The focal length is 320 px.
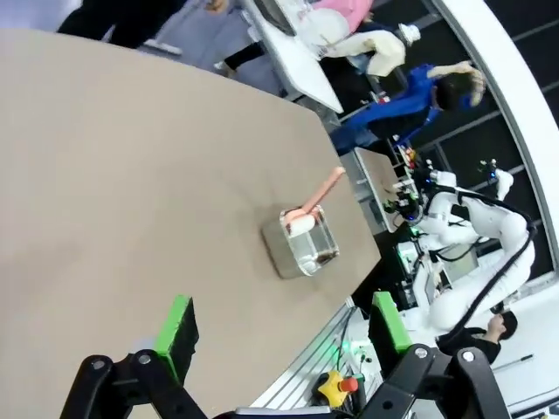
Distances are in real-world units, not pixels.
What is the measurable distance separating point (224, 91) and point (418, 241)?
5.622 feet

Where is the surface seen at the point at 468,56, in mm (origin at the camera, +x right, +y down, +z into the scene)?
(2799, -2331, 3682)

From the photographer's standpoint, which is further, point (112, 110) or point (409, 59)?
point (409, 59)

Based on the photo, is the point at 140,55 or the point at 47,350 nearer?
the point at 47,350

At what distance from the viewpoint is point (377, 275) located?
194.1cm

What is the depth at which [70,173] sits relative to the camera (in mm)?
303

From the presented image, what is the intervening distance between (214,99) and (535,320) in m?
4.36

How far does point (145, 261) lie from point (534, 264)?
5.22 m

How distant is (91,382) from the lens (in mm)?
80

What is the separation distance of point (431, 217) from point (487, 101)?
3.90 m

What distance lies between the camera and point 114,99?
393mm

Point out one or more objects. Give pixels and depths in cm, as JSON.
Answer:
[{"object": "pan", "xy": [284, 255], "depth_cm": 54.0}, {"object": "table", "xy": [132, 175], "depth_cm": 37.9}]

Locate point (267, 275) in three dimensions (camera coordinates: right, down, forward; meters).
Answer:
(-0.019, 0.104, 0.535)

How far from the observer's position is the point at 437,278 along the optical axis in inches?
103.45

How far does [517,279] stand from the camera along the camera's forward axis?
0.73 metres

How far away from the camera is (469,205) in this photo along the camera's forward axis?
100.7 cm

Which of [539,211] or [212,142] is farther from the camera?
[539,211]

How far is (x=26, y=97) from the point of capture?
0.27 meters
